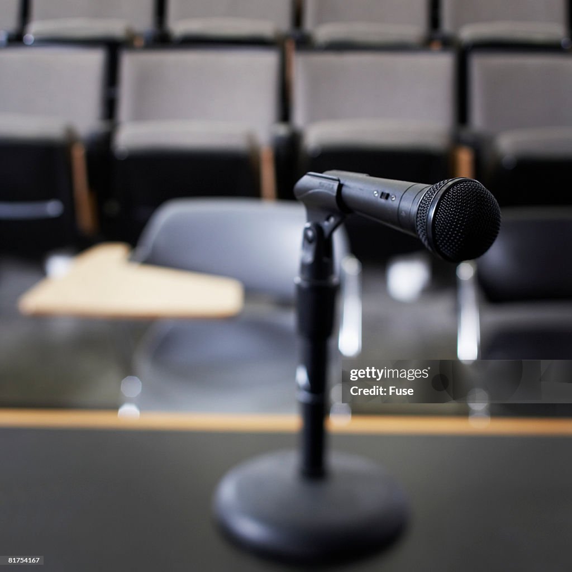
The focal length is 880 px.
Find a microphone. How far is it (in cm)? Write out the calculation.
Pixel: (412, 208)
Edges: (295, 184), (500, 227)
Size in pixels = √((500 - 295)² + (227 - 184)²) = 209 px
True size ≈ 14.5 cm
Depth = focal length · true size / size in pixels = 880 · 14.5 / 209 = 61.1 cm
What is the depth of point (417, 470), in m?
0.820
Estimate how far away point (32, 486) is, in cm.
77.8
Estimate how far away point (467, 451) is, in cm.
83.9
